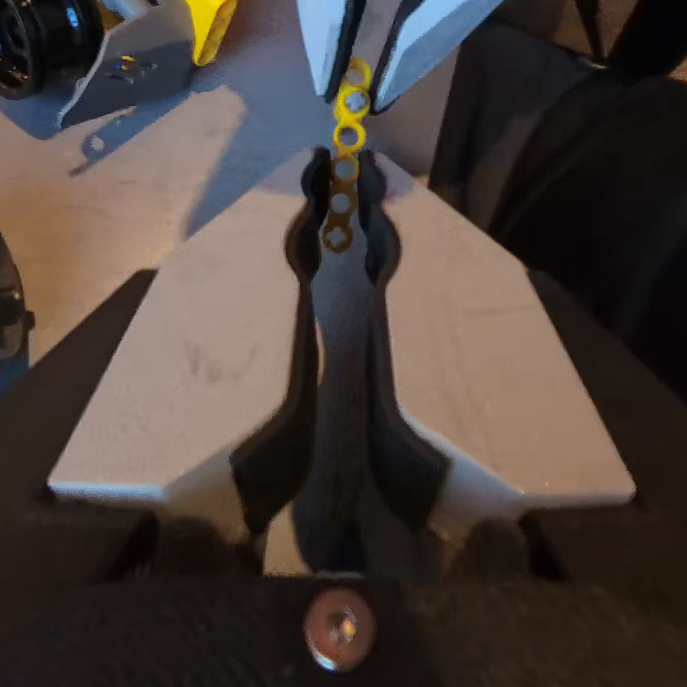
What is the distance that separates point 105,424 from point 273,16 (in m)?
0.147

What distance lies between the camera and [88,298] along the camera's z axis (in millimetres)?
146

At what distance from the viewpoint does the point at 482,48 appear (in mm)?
281

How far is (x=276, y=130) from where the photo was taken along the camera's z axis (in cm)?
16.4

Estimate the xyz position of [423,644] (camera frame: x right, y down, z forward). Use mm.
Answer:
(7, 23, 56)

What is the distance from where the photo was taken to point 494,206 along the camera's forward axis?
253mm

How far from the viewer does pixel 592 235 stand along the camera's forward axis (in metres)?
0.197

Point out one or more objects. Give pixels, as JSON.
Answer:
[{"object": "holed beam", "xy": [346, 135]}]

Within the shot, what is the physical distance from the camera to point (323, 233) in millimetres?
136

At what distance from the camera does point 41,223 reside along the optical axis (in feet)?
0.478

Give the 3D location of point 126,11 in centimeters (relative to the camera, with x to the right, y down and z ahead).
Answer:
(-5.3, -8.1, 13.0)

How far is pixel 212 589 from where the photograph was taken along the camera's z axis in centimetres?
5.9
